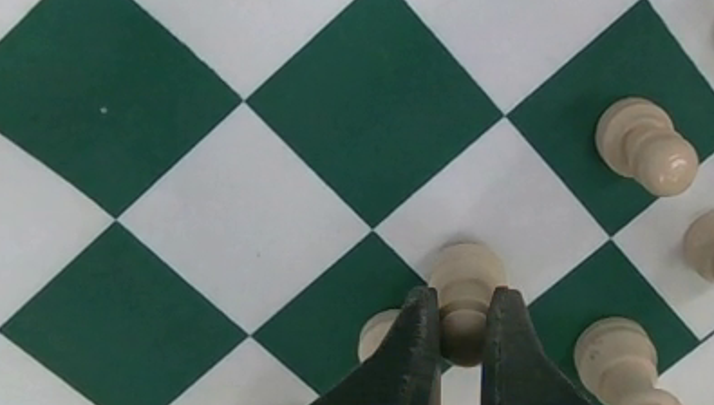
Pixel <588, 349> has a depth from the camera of 0.170 metres.
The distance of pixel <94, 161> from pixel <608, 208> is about 0.106 metres.
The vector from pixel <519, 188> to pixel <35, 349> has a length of 0.110 metres.
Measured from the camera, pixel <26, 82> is 0.163 metres away.
